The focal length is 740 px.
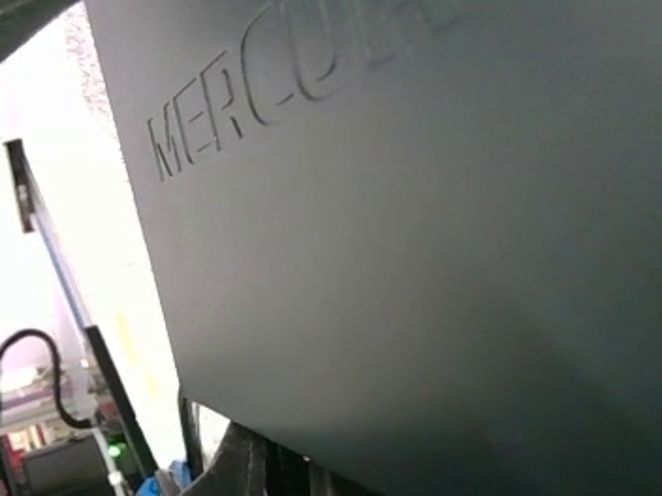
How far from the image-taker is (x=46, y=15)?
0.106 metres

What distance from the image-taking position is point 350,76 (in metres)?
0.075

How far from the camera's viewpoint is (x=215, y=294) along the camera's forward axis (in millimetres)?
127

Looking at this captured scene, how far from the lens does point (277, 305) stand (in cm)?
10.6

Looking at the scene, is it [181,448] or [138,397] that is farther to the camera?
[138,397]

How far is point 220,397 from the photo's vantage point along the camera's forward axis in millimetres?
141

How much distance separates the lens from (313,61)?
8.0cm

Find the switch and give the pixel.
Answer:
(546, 211)

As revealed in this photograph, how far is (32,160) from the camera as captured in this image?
0.526 m

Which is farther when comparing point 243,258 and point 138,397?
point 138,397

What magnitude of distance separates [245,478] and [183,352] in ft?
0.193

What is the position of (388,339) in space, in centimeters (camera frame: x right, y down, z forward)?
(0.6, 1.0, 8.2)

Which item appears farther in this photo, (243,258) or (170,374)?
(170,374)

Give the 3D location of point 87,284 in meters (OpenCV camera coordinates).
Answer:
(-0.144, 0.022, 0.431)

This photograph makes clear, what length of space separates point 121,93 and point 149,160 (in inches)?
0.60

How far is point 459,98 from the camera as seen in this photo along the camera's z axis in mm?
62

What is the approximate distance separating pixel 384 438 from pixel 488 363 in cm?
2.5

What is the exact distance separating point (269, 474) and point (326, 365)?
0.030 meters
